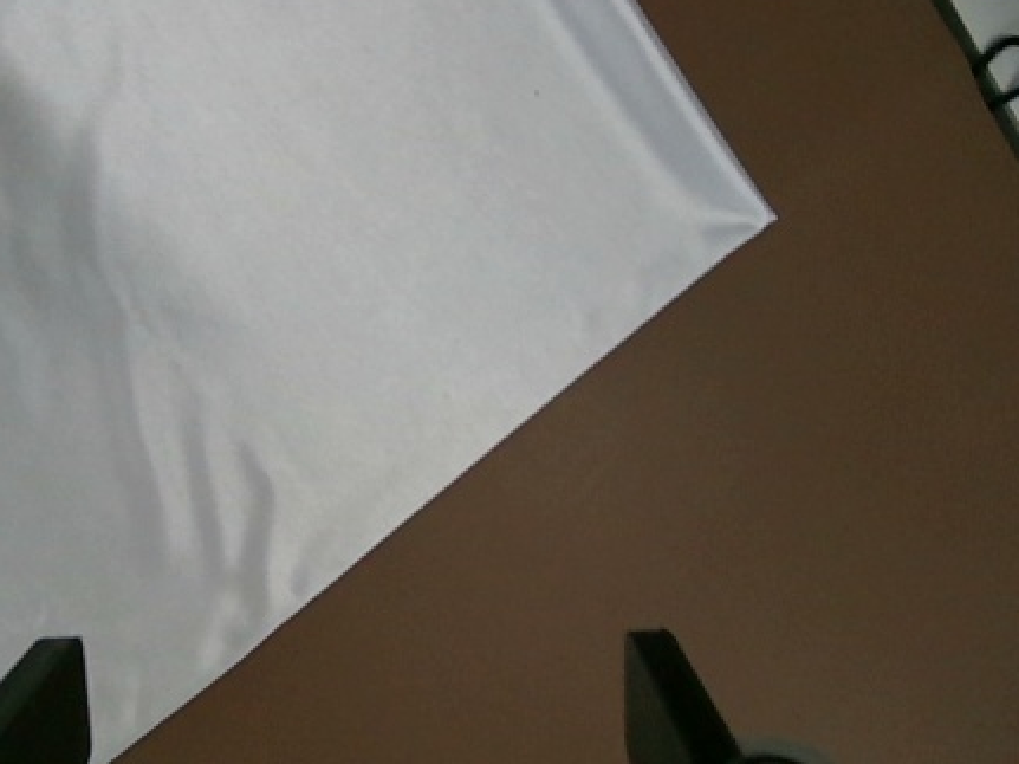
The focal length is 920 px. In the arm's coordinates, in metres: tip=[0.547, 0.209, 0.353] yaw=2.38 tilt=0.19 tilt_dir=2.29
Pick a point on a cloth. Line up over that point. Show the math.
Cloth: pixel (301, 154)
Going straight down, the gripper lands at: (270, 339)
Error right in the picture ≈ 0.020 m
Error up in the picture ≈ 0.101 m
Picture right, in the arm's axes = (cos(yaw), sin(yaw)) = (cos(2.38), sin(2.38)) = (-0.724, 0.690)
Picture up, in the arm's axes = (-sin(yaw), cos(yaw)) = (-0.690, -0.724)
Move = error right × picture right + error up × picture up = 0.020 × (-0.724, 0.690) + 0.101 × (-0.690, -0.724) = (-0.084, -0.059) m
Goal = tip + move = (0.547, 0.209) + (-0.084, -0.059) = (0.463, 0.150) m
Distance to move = √((-0.084)² + (-0.059)²) = 0.103 m
Lined up to begin with (within 0.02 m)? 0.103 ≥ 0.02, so no
